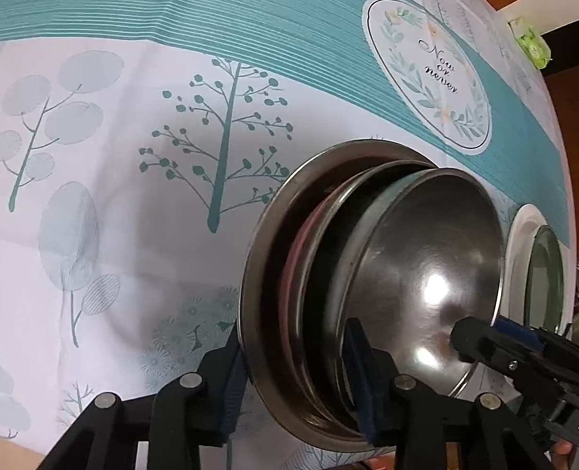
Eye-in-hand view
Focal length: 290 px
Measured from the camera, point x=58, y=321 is 106 millimetres away.
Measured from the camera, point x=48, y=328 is 103 millimetres away.
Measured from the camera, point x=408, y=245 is 125 millimetres away.
